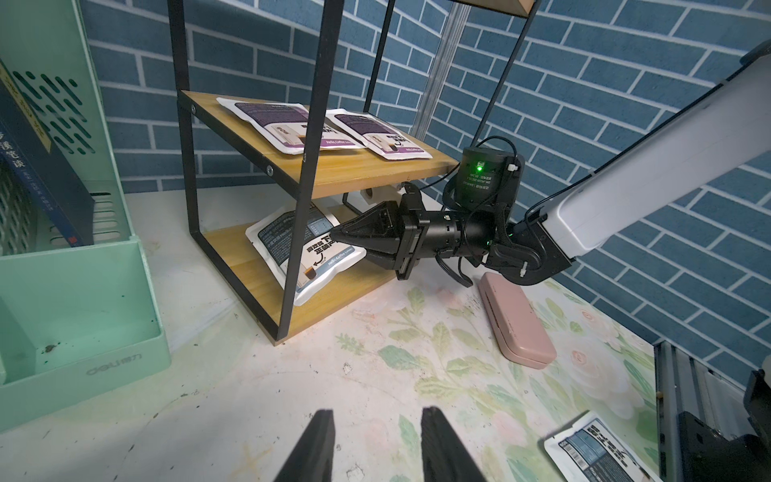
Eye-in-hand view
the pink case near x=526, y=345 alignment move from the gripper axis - 19.9 cm right and 17.2 cm down.
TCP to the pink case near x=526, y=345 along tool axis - 21.0 cm.
